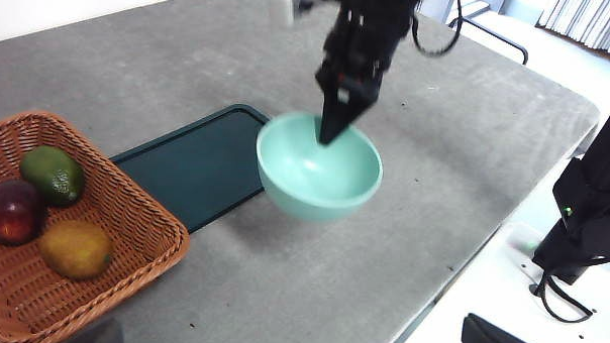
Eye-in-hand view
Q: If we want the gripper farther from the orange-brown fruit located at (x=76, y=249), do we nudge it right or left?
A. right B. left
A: A.
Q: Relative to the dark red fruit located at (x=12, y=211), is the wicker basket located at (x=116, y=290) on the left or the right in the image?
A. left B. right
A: B.
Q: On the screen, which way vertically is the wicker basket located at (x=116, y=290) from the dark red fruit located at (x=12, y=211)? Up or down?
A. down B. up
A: A.
